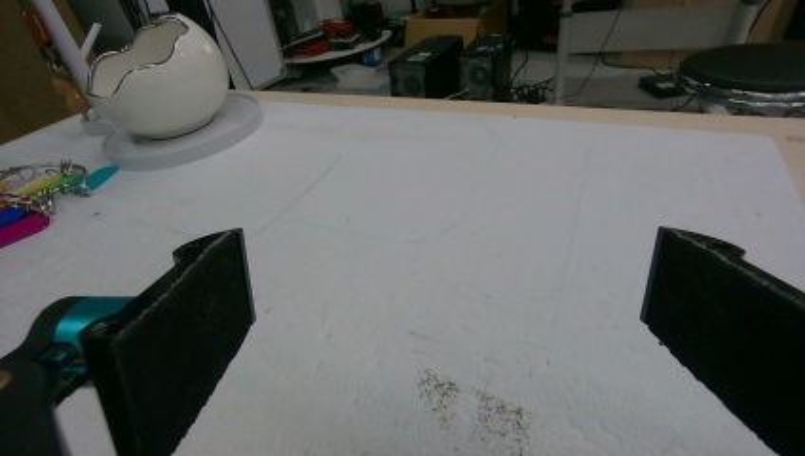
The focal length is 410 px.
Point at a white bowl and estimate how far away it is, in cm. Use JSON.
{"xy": [158, 84], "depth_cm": 37.4}
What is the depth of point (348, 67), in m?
2.87
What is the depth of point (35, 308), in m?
0.26
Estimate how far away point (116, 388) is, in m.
0.05
